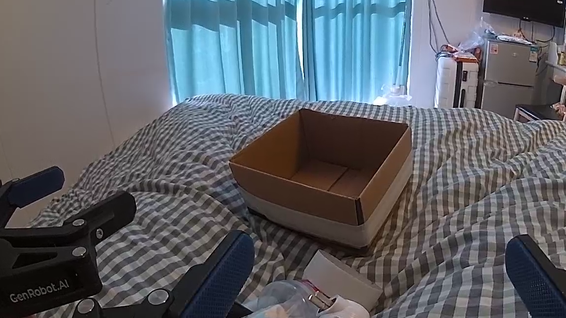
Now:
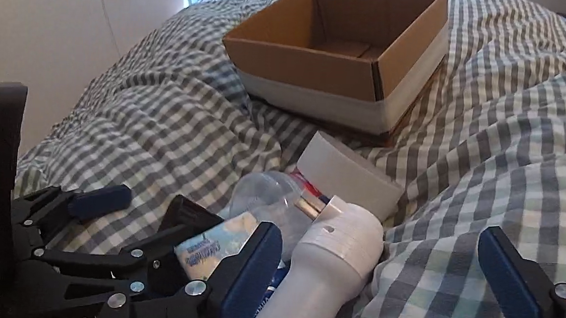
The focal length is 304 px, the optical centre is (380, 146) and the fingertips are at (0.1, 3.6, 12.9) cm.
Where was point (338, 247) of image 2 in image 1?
out of view
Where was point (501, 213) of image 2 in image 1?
[444, 300]
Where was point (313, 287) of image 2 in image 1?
out of view
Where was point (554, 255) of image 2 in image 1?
out of view
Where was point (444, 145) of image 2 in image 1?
[410, 255]
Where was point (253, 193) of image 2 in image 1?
[278, 294]
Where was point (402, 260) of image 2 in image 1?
out of view
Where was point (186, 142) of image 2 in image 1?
[207, 249]
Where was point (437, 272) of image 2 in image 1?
out of view
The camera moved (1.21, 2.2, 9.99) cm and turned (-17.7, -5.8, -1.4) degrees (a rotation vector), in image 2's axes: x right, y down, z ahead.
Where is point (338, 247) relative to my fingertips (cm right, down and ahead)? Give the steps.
Same point in image 1: out of view, so can't triangulate
Depth ≈ 14.7 cm
Right of the camera ≈ -2.1 cm
Down from the camera ≈ 5.1 cm
Offset = (right, down, depth) − fingertips = (-2.1, 5.1, 14.7) − (0.1, 3.6, 12.9) = (-2.2, 1.5, 1.8) cm
If I closed now, would that point be between the fingertips? no
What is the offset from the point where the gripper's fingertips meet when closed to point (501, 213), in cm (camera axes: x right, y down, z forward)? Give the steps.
Same point in image 1: (444, 300)
Lens distortion: large, but it mostly cancels out here
Corrected for the turn = (444, 300) rotated by (17.7, 5.8, 1.4) degrees = (467, 199)
Shift in x = 467 − 501 = -34 px
Pixels from centre = 467 − 380 = 87 px
Depth = (focal length × move right − pixels from centre × move ahead) ÷ shift = (304 × 1.21 − 87 × 9.99) ÷ (-34) = (367.84 − 869.13) ÷ (-34) = -501.29 ÷ (-34) = 14.7 cm
Right of the camera ≈ 6.3 cm
Down from the camera ≈ 3.5 cm
Offset = (right, down, depth) − fingertips = (6.3, 3.5, 14.7) − (0.1, 3.6, 12.9) = (6.2, -0.1, 1.8) cm
If I closed now, would that point be between the fingertips? no
